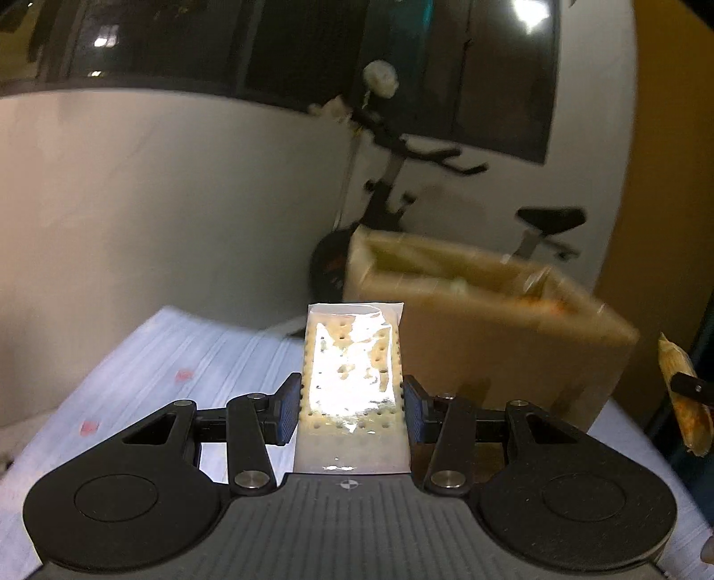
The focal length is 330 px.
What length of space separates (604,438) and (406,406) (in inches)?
20.88

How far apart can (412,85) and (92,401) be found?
74.45 inches

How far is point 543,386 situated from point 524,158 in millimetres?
1314

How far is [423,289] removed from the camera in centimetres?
23.1

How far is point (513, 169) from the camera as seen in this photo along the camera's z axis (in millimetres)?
1198

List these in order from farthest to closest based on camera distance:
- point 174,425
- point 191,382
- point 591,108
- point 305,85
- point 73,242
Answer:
point 305,85 > point 591,108 > point 73,242 > point 191,382 > point 174,425

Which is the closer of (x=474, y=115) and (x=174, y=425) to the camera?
(x=174, y=425)

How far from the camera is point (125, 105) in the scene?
69.5 cm

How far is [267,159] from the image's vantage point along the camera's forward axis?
121.9cm

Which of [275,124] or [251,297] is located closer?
[275,124]

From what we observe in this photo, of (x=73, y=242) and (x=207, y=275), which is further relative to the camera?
(x=207, y=275)

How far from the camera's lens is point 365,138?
157.6 centimetres

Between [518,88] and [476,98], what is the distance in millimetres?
223

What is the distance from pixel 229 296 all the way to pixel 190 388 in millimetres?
948

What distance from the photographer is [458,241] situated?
1.413 meters

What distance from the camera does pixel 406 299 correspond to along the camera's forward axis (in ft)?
0.755

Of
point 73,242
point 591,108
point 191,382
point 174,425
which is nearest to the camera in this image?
point 174,425

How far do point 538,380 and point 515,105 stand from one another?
1.467 metres

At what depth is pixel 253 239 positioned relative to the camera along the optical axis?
1.309 meters

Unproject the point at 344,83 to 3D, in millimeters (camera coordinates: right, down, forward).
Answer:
(-50, -1201, 1513)

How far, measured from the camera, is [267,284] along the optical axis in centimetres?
146.1

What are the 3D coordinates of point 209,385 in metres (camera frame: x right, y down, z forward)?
(-0.200, 0.110, 0.429)

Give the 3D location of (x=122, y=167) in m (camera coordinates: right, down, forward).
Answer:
(-0.701, -0.422, 0.777)
